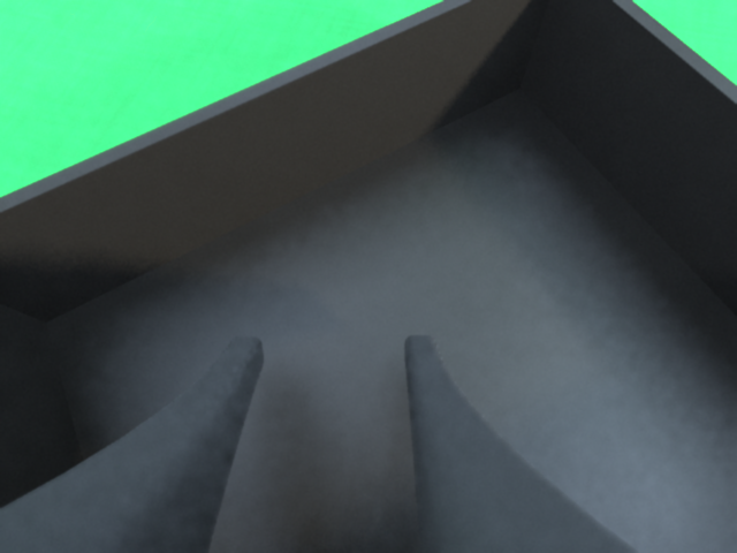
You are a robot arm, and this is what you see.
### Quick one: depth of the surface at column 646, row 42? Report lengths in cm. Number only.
10.0

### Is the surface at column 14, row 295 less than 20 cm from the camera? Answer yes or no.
Yes.

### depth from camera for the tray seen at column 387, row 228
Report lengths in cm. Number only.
12.9

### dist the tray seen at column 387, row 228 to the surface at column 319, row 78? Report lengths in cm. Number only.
4.4

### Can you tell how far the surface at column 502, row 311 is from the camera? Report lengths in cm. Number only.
11.7

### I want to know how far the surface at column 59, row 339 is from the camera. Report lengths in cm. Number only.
12.1

